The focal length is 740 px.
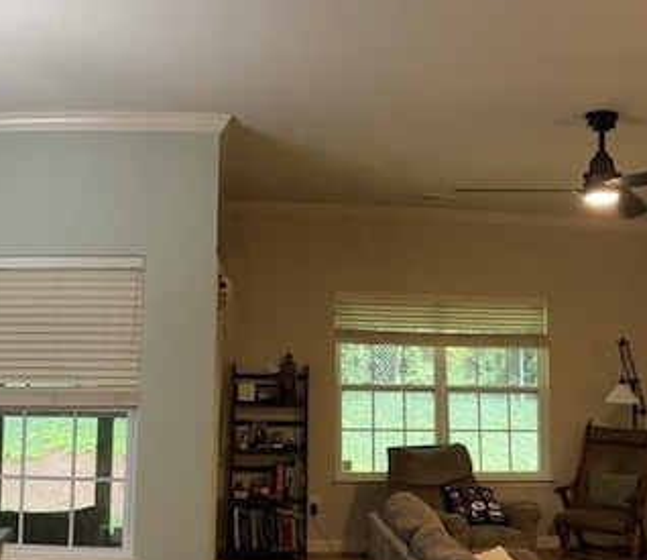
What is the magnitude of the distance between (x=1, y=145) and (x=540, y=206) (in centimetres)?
390

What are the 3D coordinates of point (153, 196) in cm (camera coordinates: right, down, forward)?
(-80, -38, 345)

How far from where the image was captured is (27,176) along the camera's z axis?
3.43 meters

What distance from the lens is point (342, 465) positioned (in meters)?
5.80

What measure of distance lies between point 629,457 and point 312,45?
453 cm

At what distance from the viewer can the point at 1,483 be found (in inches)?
133

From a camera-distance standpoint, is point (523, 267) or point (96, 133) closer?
point (96, 133)

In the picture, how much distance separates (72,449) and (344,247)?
306 cm

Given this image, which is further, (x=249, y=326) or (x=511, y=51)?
(x=249, y=326)

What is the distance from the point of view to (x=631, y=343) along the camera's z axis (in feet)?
21.1

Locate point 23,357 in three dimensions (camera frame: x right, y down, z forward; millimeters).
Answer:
(-1420, 361, 3344)

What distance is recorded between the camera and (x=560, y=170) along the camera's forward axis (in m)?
4.70

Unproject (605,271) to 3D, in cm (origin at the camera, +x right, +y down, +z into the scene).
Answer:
(225, -3, 642)

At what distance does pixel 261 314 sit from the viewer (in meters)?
5.76

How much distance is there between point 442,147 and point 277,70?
145 centimetres

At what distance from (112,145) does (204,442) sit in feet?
4.76

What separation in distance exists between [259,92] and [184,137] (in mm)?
480

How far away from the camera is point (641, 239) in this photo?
6.53 meters

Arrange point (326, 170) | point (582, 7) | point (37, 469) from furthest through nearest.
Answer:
point (326, 170) > point (37, 469) > point (582, 7)

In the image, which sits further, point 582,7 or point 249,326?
point 249,326

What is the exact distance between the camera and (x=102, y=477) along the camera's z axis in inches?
134

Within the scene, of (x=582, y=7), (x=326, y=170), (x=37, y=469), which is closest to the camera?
(x=582, y=7)

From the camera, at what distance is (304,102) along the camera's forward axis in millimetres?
3372
